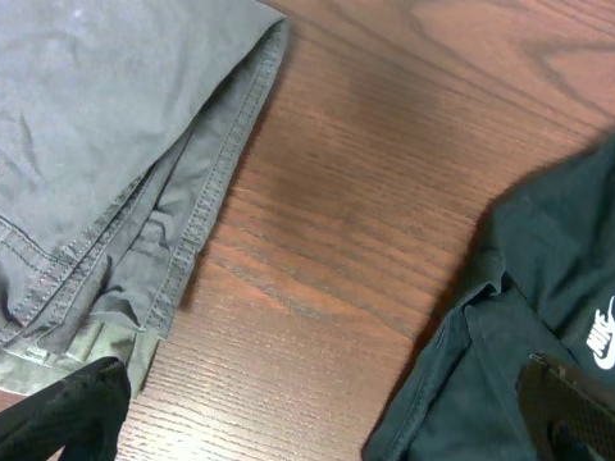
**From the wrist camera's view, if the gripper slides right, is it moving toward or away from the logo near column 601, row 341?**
Toward.

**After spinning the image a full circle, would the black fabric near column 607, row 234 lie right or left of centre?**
Right.

